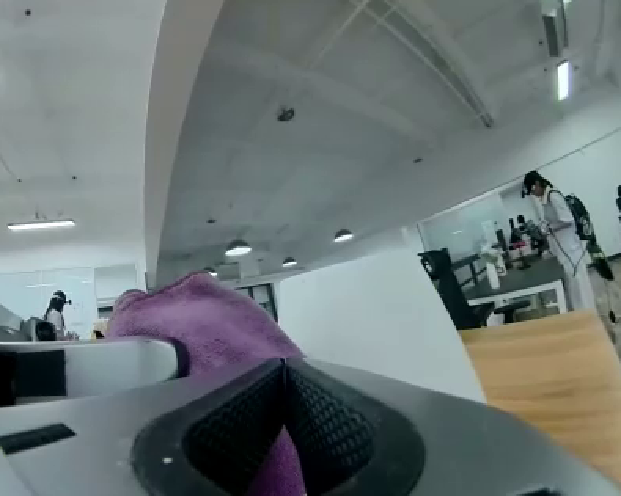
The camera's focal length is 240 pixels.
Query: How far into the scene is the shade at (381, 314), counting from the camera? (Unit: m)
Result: 0.2 m.
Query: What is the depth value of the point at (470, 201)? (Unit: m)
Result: 5.3 m.
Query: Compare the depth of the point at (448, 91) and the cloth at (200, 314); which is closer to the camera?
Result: The cloth at (200, 314).
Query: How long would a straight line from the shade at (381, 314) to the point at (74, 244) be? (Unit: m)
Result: 6.6 m.
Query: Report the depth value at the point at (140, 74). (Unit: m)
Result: 1.9 m.
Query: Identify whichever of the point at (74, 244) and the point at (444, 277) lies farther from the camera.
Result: The point at (74, 244).
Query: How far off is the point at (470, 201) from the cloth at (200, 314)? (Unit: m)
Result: 6.7 m.
